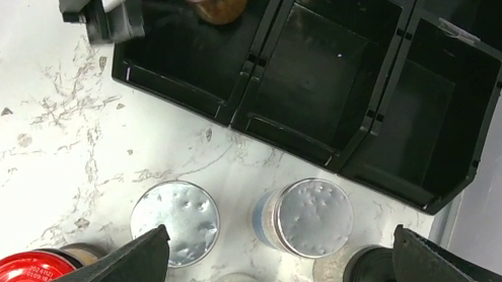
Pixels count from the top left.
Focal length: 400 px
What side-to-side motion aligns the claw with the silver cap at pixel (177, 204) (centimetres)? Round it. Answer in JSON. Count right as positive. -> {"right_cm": -7}
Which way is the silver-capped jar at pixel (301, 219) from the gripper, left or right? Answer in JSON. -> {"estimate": "right"}
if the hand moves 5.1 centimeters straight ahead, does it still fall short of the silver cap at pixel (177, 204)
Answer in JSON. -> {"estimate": true}
